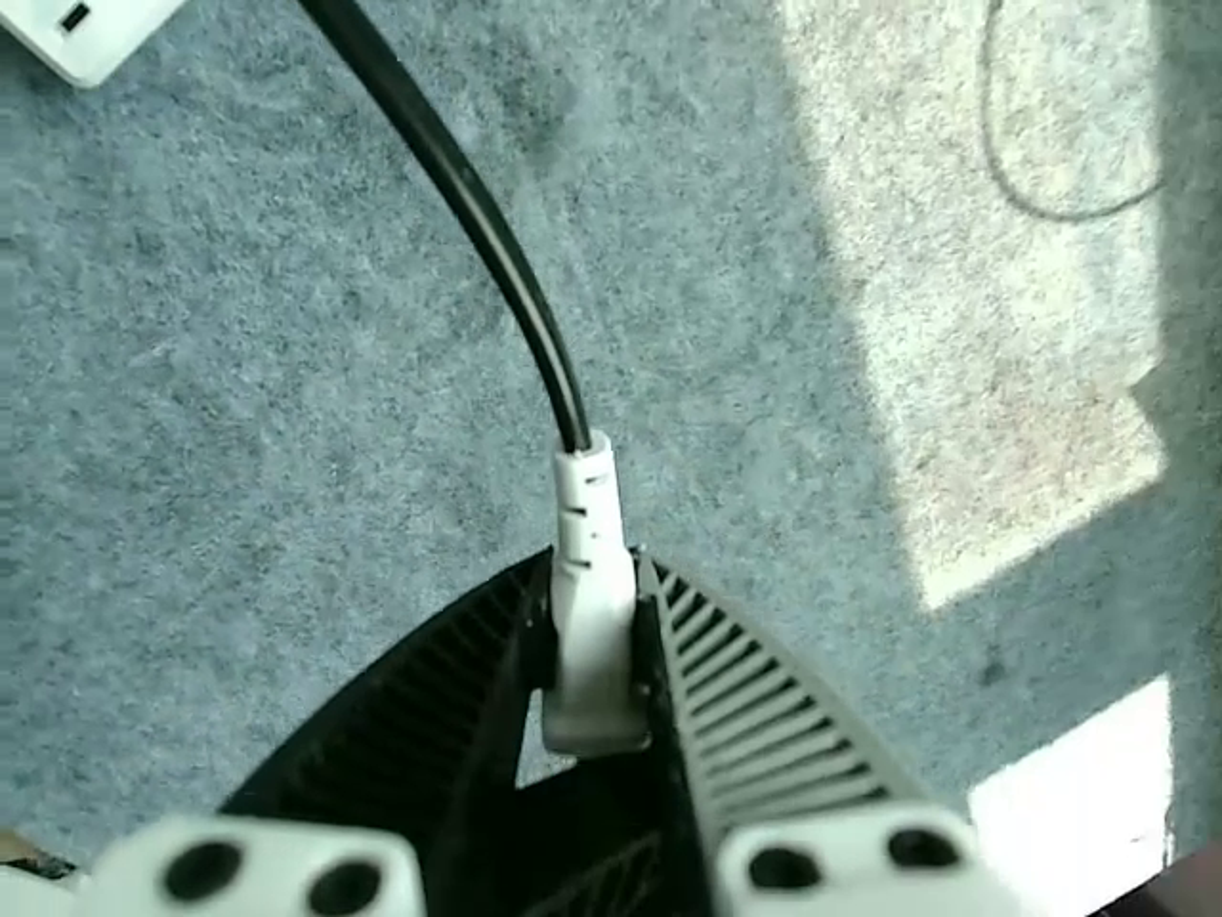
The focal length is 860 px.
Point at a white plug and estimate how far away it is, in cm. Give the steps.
Position in the image: (592, 707)
Edge pixels: (594, 432), (594, 755)
Size in pixels = 755 - 432 = 323 px
True size ~ 4.6 cm
Depth = focal length * true size / size in pixels = 860 * 4.6 / 323 = 12.2 cm
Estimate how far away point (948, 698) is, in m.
0.35
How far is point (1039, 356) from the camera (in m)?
0.27
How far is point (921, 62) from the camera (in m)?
0.21
